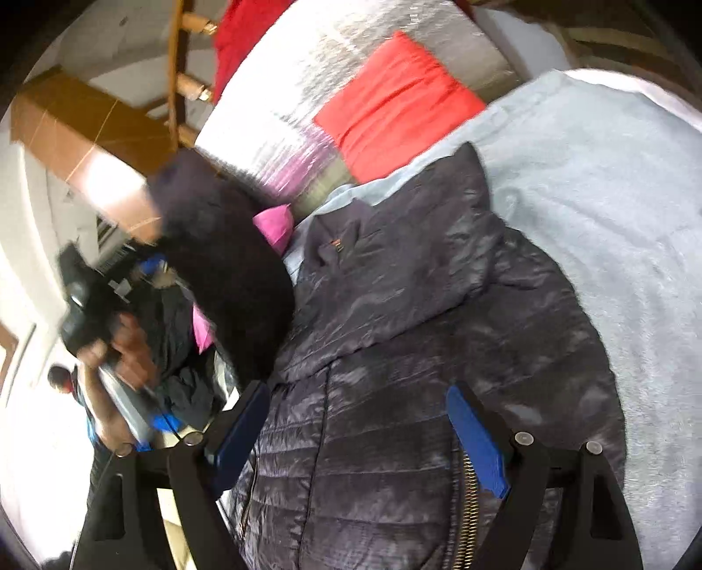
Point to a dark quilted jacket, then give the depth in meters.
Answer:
(417, 350), 0.232 meters

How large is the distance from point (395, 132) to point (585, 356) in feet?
2.060

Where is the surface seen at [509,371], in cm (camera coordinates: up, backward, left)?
(-4.2, -15.1, -10.0)

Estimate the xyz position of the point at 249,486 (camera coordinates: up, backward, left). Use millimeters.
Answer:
(-278, -326, 163)

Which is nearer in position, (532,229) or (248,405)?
(248,405)

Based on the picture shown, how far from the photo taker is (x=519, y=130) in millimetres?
272

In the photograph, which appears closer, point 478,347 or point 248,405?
point 248,405

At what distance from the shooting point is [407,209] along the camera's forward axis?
34.9cm

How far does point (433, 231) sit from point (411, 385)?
153 millimetres

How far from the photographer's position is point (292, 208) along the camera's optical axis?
1.002 meters

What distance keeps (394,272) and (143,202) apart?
1066 mm

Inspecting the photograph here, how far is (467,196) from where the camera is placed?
8.85 inches

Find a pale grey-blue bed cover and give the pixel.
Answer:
(592, 197)

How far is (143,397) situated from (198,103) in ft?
3.656

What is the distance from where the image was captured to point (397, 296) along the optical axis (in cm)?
27.9

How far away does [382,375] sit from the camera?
0.250m

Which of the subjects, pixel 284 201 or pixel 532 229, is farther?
pixel 284 201

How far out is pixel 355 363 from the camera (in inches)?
11.57

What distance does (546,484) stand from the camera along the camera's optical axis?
0.154 ft
